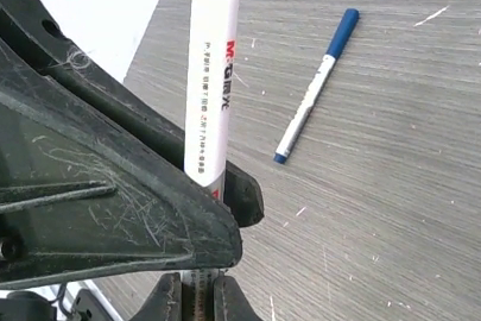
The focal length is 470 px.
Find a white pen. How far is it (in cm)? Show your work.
Location: (349, 18)
Endpoints: (278, 162), (354, 10)
Size in the image = sqrt((354 - 278)**2 + (162 - 10)**2) = 170 px
Physical size ~ 14.0 cm
Depth = focal length * physical size / size in the image = 470 * 14.0 / 170 = 38.7 cm
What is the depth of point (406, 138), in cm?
33.4
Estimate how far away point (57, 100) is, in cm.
11.0
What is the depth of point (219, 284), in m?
0.129
